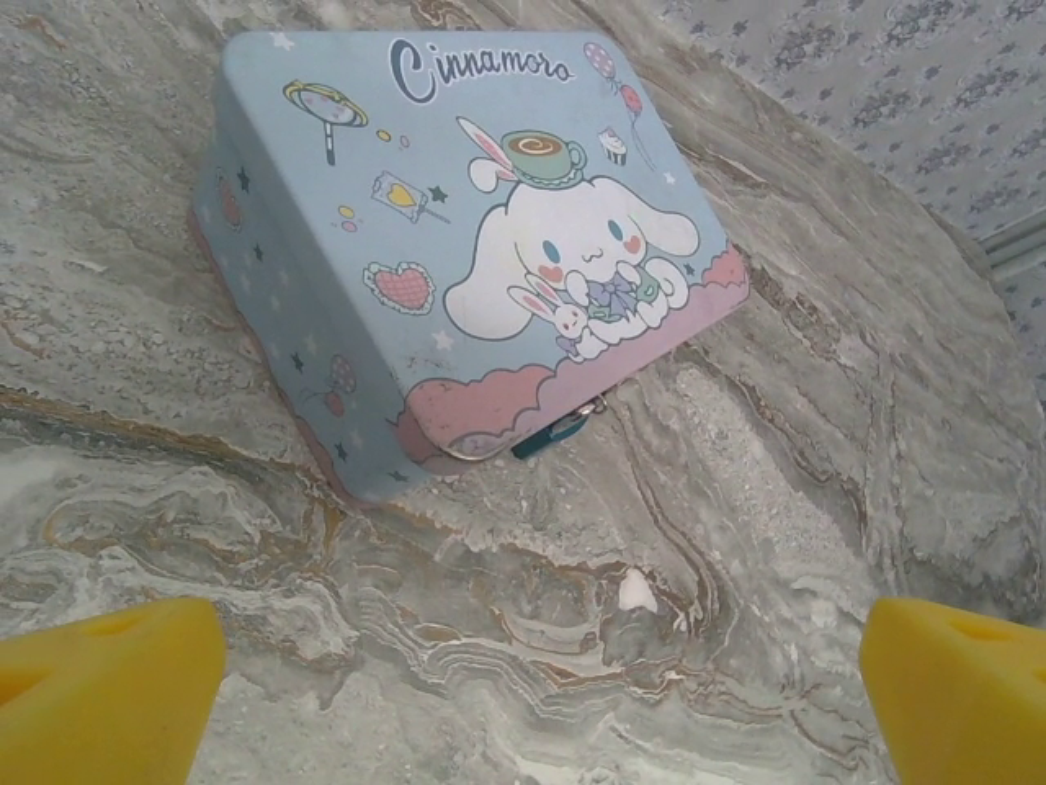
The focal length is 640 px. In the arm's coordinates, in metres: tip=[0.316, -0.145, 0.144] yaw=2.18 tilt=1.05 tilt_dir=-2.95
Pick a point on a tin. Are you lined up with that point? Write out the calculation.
Tin: at (474, 229)
Spot straight below the gripper: (291, 675)
Offset right in the picture ≈ 0.012 m
Offset up in the picture ≈ 0.116 m
Picture right, in the arm's axes = (cos(yaw), sin(yaw)) = (cos(2.18), sin(2.18)) = (-0.572, 0.820)
Picture up, in the arm's axes = (-sin(yaw), cos(yaw)) = (-0.820, -0.572)
Move = offset right × picture right + offset up × picture up = 0.012 × (-0.572, 0.820) + 0.116 × (-0.820, -0.572) = (-0.102, -0.057) m
New position = tip + move = (0.316, -0.145) + (-0.102, -0.057) = (0.214, -0.202) m
Distance to move = √((-0.102)² + (-0.057)²) = 0.117 m
Lined up (within 0.02 m)? 0.117 ≥ 0.02, so no
